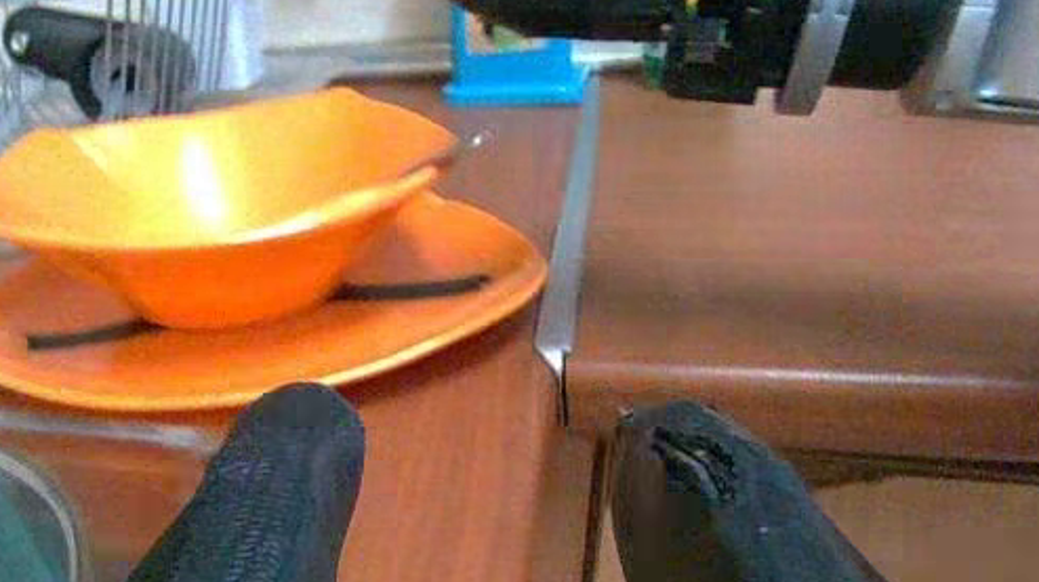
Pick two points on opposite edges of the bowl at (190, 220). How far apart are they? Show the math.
Actual span: about 13.4 cm
Opposite edges: (20, 245), (430, 186)
Apparent span = sqrt((430 - 20)^2 + (245 - 186)^2) = 414 px
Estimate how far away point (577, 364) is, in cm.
31.4
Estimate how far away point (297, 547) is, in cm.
6.8
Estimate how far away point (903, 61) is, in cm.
23.9
